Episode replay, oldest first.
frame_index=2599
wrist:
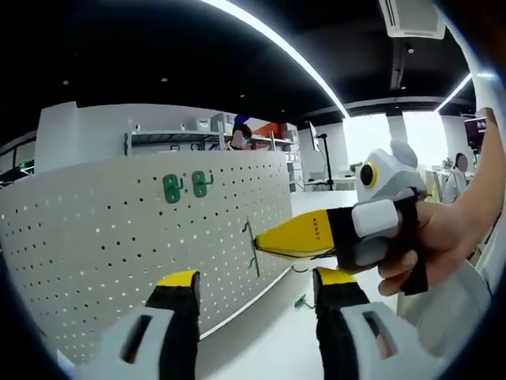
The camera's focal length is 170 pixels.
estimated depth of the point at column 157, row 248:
21 cm.
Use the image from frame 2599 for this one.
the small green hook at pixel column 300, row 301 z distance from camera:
34 cm.
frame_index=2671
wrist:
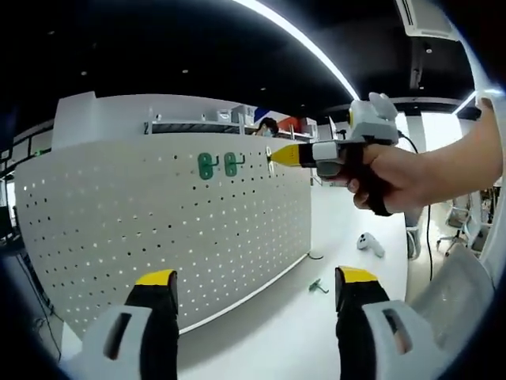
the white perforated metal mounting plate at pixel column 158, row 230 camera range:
22 cm.
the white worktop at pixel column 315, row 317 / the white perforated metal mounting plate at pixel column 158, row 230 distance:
34 cm.
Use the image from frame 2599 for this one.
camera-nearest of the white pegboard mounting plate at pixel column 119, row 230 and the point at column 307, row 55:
The white pegboard mounting plate at pixel column 119, row 230.
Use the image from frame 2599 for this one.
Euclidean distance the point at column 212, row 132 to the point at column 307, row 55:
221 cm.
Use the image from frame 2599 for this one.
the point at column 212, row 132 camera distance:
263 cm.
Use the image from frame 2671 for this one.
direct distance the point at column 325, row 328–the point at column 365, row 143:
33 cm.
